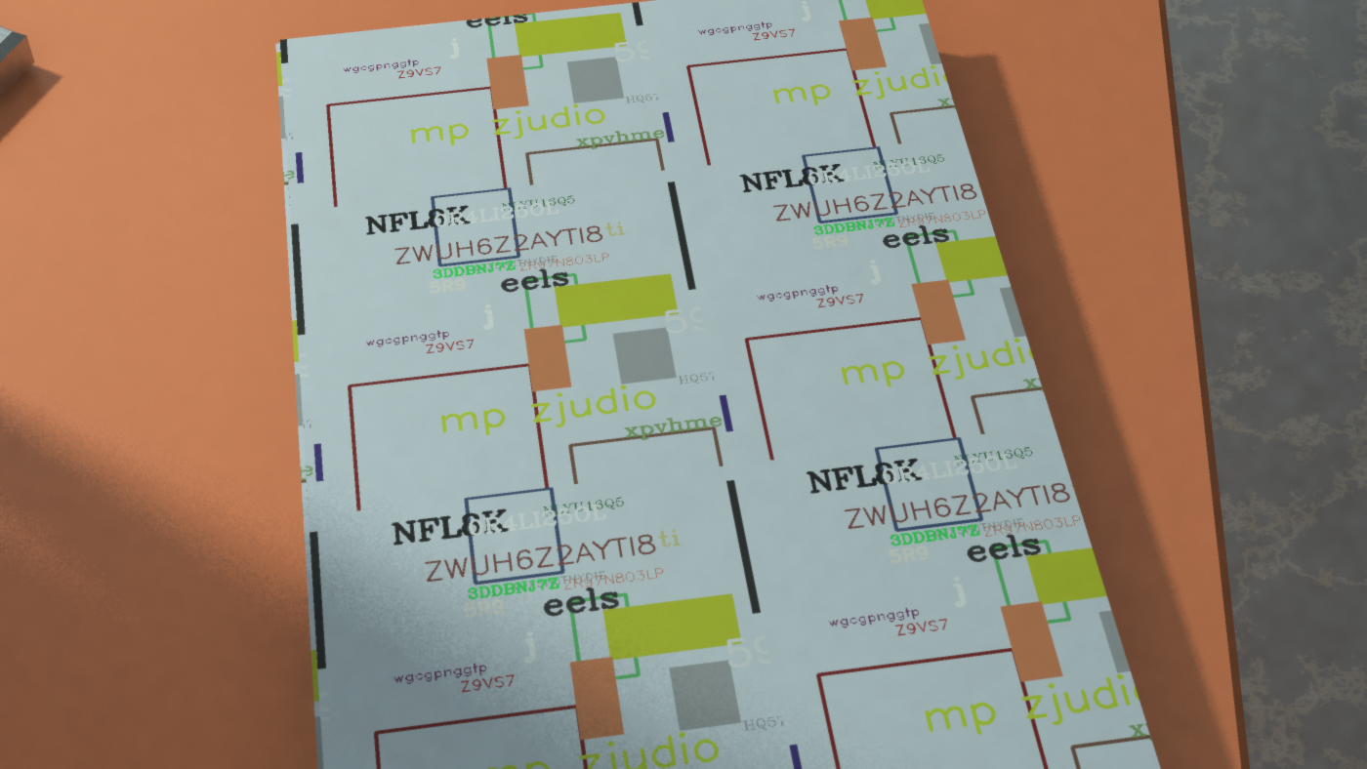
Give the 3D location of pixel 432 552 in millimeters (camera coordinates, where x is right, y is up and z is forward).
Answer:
(-45, -30, 426)

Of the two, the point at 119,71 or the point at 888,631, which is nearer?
the point at 888,631

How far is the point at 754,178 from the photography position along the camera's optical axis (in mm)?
484

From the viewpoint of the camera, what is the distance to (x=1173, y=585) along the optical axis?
0.445m

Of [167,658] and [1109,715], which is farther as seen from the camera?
[167,658]

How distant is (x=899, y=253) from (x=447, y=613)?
0.119 metres

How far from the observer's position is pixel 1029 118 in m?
0.522

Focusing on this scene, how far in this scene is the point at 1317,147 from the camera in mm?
1376

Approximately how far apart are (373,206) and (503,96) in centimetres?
4.0

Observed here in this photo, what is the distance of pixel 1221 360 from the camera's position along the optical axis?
4.189 ft

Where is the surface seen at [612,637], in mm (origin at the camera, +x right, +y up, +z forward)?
(-12, -44, 415)

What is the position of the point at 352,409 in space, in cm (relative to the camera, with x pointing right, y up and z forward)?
(-6.2, -0.5, 44.7)

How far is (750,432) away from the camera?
443mm

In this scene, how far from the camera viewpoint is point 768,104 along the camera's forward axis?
19.56 inches

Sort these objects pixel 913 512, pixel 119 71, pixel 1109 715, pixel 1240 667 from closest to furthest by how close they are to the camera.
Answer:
pixel 1109 715
pixel 913 512
pixel 119 71
pixel 1240 667

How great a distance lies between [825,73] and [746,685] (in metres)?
0.152

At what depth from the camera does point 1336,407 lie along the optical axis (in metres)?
1.256

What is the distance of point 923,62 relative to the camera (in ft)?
1.655

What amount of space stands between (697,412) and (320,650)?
84mm

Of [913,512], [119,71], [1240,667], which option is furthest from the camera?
[1240,667]

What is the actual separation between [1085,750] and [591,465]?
104 mm

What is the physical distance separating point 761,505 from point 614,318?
0.053 meters
